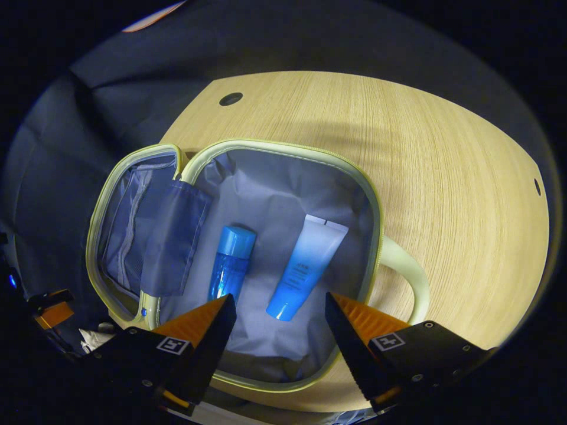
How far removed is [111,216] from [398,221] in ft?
1.585

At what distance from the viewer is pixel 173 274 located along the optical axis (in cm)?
18.8

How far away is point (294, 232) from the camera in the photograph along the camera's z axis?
0.217 meters

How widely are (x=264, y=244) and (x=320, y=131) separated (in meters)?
0.212

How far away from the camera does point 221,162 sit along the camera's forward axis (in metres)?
0.231

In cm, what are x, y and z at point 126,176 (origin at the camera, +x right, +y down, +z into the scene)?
(-31.6, -8.6, 28.5)

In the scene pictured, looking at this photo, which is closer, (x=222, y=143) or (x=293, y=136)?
(x=222, y=143)

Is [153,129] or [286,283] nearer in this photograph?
[286,283]

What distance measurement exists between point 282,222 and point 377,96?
1.099 ft

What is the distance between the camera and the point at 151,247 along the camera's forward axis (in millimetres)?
178

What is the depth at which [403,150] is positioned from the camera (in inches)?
9.22

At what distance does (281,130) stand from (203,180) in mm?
160

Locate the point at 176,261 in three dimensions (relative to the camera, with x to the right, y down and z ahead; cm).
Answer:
(-12.6, 6.6, 19.4)

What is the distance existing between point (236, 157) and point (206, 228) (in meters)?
0.111

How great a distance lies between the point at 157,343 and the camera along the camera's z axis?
5.5 centimetres

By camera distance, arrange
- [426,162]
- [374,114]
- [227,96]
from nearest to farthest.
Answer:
[426,162] < [374,114] < [227,96]

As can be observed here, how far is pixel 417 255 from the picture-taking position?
0.191 meters

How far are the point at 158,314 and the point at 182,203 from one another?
160mm

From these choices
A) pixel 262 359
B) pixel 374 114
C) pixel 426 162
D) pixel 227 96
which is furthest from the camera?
pixel 227 96

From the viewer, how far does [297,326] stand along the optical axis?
0.179m

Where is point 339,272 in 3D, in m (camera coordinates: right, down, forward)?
(0.059, 0.070, 0.183)

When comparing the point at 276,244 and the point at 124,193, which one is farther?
the point at 124,193

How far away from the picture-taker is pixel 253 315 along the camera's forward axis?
196 mm
